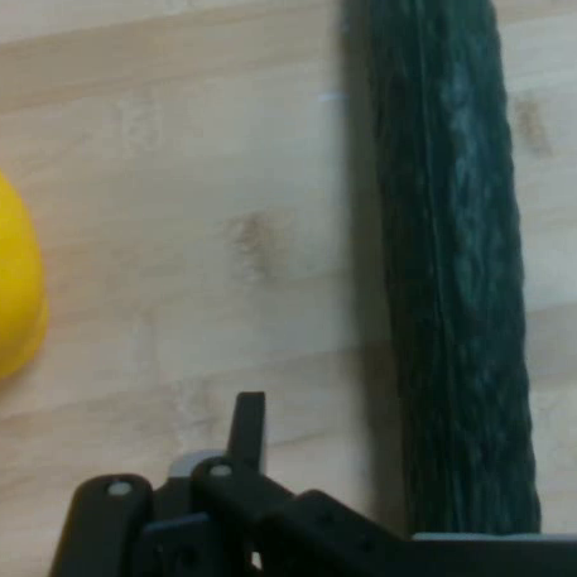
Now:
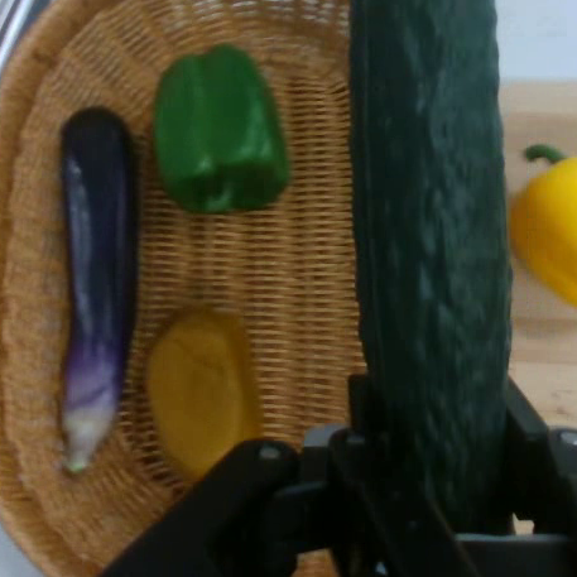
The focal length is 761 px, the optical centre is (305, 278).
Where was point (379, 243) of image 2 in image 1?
moved
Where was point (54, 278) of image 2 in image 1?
out of view
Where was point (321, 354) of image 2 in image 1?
out of view
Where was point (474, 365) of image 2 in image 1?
moved
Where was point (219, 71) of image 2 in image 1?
out of view
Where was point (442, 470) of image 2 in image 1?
moved
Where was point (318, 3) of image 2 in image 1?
out of view
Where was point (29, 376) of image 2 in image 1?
out of view
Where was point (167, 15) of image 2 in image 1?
out of view
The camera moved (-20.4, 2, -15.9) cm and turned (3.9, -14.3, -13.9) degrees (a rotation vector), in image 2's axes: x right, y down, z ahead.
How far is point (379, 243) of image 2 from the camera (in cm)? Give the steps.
Same point in image 1: it moved, so can't triangulate
Depth ≈ 14.2 cm
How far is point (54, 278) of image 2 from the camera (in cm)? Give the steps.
Same point in image 1: out of view, so can't triangulate
Depth ≈ 40.6 cm
